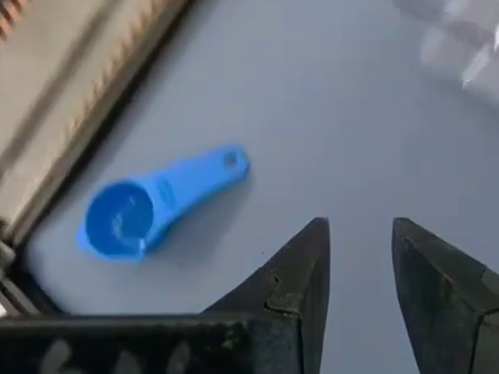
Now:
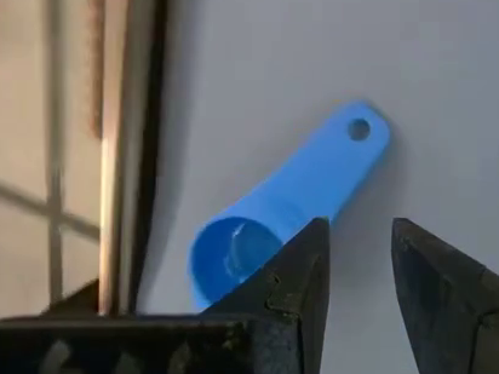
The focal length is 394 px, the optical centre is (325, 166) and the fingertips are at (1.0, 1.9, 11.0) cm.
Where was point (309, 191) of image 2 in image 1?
[189, 183]
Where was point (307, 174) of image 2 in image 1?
[187, 171]
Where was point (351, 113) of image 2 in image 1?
[230, 147]
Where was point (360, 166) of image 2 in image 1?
[221, 178]
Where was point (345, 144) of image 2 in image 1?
[219, 165]
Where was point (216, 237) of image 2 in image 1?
[113, 200]
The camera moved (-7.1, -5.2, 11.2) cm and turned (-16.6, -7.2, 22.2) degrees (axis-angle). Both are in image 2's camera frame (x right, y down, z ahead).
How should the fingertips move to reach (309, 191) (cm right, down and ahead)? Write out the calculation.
Same point in image 1: (189, 183)
Lens distortion: small
Corrected for the turn = (189, 183) rotated by (16.6, 7.2, -22.2) degrees = (235, 112)
Parallax in y = 112 - 191 = -79 px
Pixels from centre = 112 - 166 = -54 px
Depth = (focal length * move down - pixels from centre * move ahead) / parallax = (394 * (-5.2) - (-54) * 11.2) / (-79) = (-2048.8 - (-604.8)) / (-79) = -1444 / (-79) = 18.3 cm
Right of the camera = (x - centre x) * depth / focal length = (309 - 325) * 18.3 / 394 = -0.7 cm
Down from the camera = (y - centre y) * depth / focal length = (191 - 166) * 18.3 / 394 = 1.2 cm
From the fingertips = (right, down, depth) - fingertips = (-0.7, 1.2, 18.3) - (1.0, 1.9, 11.0) = (-1.7, -0.7, 7.3) cm
Between the fingers? no
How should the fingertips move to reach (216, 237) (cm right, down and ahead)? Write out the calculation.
Same point in image 1: (113, 200)
Lens distortion: small
Corrected for the turn = (113, 200) rotated by (16.6, 7.2, -22.2) degrees = (179, 153)
Parallax in y = 153 - 237 = -84 px
Pixels from centre = 153 - 166 = -13 px
Depth = (focal length * move down - pixels from centre * move ahead) / parallax = (394 * (-5.2) - (-13) * 11.2) / (-84) = (-2048.8 - (-145.6)) / (-84) = -1903.2 / (-84) = 22.7 cm
Right of the camera = (x - centre x) * depth / focal length = (216 - 325) * 22.7 / 394 = -6.3 cm
Down from the camera = (y - centre y) * depth / focal length = (237 - 166) * 22.7 / 394 = 4.1 cm
From the fingertips = (right, down, depth) - fingertips = (-6.3, 4.1, 22.7) - (1.0, 1.9, 11.0) = (-7.3, 2.2, 11.7) cm
Between the fingers? no
